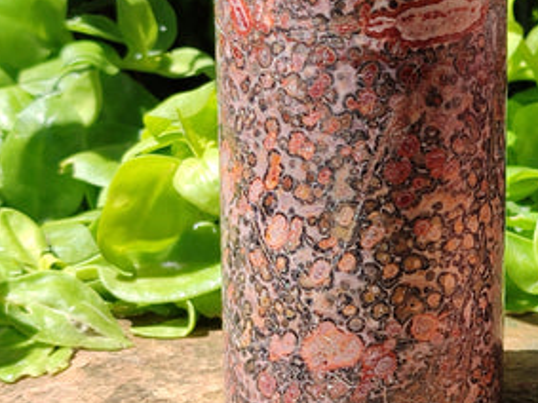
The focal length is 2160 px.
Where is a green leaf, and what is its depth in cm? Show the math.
Position in the image: (50, 147)
Edges: (25, 211), (80, 71)
Size in the image = sqrt((80 - 25)**2 + (211 - 71)**2) = 150 px
Actual size ~ 3.9 cm
Distance from the camera = focal length * actual size / size in the image = 2160 * 3.9 / 150 = 56.2 cm
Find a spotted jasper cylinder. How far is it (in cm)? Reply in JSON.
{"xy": [360, 202], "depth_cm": 44.7}
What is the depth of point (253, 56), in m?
0.45
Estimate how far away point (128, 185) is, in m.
0.52
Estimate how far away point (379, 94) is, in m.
0.44
